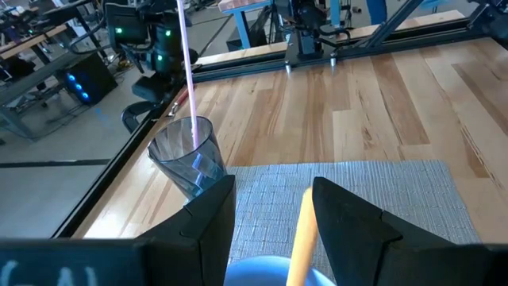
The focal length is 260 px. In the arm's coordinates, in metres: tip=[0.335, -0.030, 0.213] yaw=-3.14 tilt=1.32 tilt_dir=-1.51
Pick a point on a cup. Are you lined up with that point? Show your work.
Cup: pixel (189, 155)
Spot straight below the gripper: below the picture
Offset right in the picture ≈ -0.119 m
Offset up in the picture ≈ 0.177 m
Picture right, in the arm's axes = (cos(yaw), sin(yaw)) = (cos(-3.14), sin(-3.14)) = (-1.000, -0.002)
Picture up, in the arm's axes = (-sin(yaw), cos(yaw)) = (0.002, -1.000)
Move = offset right × picture right + offset up × picture up = -0.119 × (-1.000, -0.002) + 0.177 × (0.002, -1.000) = (0.119, -0.177) m
Goal = tip + move = (0.335, -0.030) + (0.119, -0.177) = (0.454, -0.207) m
Distance to move = √(0.119² + (-0.177)²) = 0.213 m
Lined up (within 0.02 m)? 0.213 ≥ 0.02, so no
